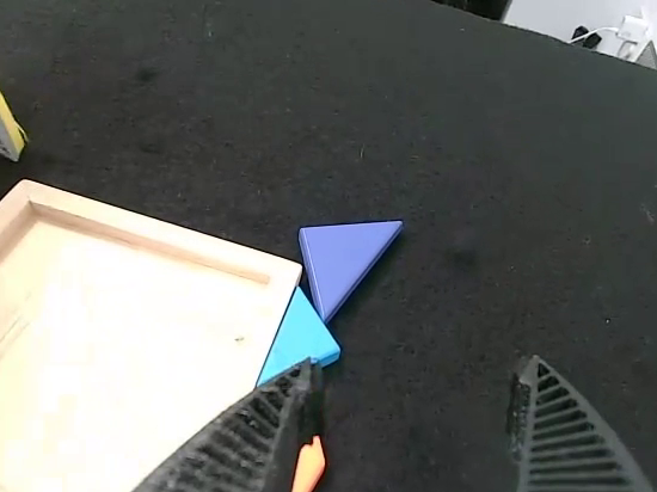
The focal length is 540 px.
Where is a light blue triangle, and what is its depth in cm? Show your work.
Position in the image: (299, 342)
Endpoints: (277, 335), (335, 360)
Apparent size = √((335 − 277)² + (360 − 335)²) = 63 px
Real size ≈ 2.3 cm
Distance = focal length × real size ÷ apparent size = 540 × 2.3 ÷ 63 = 19.7 cm
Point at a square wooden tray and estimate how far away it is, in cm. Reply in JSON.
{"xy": [153, 243], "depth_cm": 21.4}
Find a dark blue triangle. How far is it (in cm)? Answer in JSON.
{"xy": [344, 256], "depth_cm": 22.1}
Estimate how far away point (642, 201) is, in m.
0.281
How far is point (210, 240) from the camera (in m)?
0.218
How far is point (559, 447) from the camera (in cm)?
10.1
